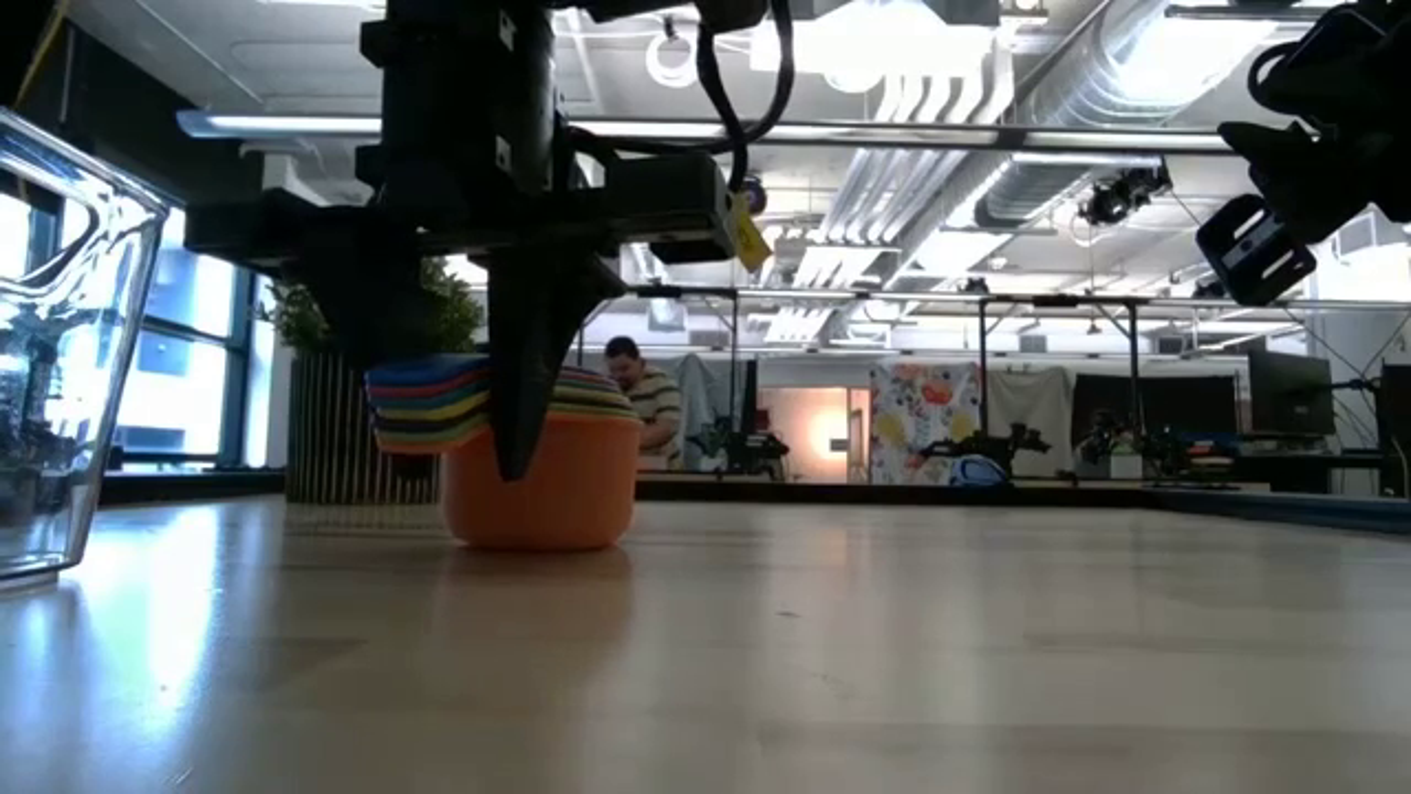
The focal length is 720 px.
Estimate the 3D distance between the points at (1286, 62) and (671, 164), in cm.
37.5
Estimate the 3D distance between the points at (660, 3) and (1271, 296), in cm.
34.3
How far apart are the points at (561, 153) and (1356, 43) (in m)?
0.386
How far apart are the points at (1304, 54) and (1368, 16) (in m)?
0.028
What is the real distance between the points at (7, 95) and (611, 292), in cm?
36.4
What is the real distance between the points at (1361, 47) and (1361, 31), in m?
0.007
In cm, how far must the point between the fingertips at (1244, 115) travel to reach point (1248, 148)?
1.5
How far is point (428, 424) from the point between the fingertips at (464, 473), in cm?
2.3
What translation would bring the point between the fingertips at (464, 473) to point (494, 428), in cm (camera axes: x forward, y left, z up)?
-1.2, -1.4, 1.5
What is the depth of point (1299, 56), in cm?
36.9
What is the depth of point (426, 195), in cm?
25.4
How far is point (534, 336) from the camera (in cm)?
22.7
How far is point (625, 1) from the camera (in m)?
0.238
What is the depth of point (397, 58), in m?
0.230
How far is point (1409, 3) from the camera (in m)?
0.333
